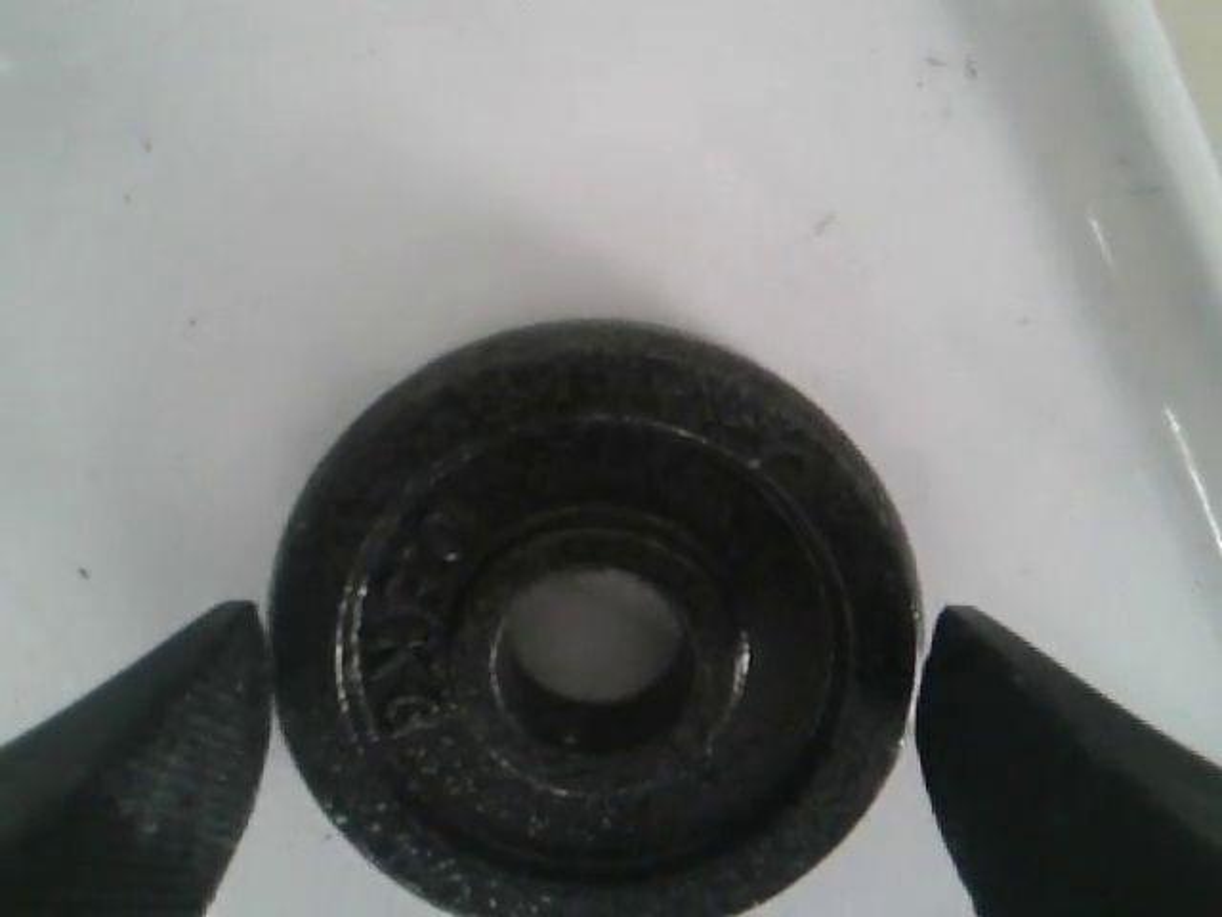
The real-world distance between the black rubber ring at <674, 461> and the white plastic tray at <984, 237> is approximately 5.3cm.
